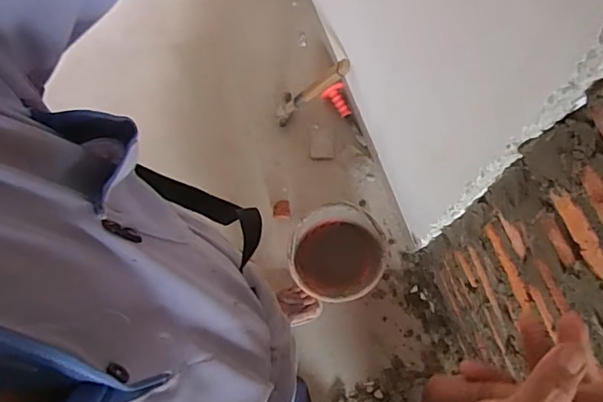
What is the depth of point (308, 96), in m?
1.410
